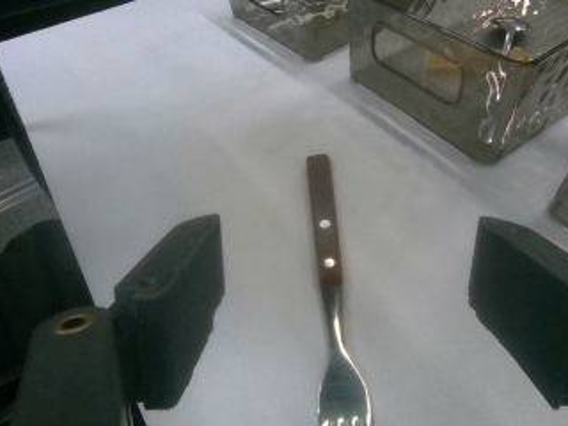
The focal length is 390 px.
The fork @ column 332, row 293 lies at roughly 0.21 metres from the camera.
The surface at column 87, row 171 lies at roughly 0.30 metres from the camera.
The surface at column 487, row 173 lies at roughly 0.25 metres from the camera.
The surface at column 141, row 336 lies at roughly 0.07 metres from the camera.
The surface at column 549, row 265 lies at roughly 0.07 metres from the camera.
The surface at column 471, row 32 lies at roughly 0.35 metres from the camera.
